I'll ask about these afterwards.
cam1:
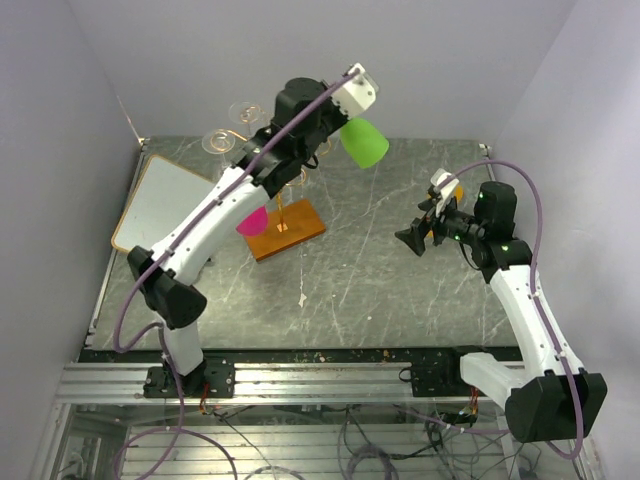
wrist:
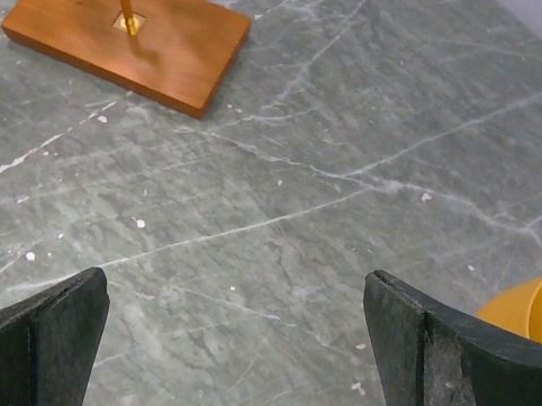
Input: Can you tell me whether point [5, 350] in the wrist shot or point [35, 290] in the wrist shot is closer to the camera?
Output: Point [5, 350] in the wrist shot.
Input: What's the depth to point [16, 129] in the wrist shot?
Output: Approximately 399 millimetres.
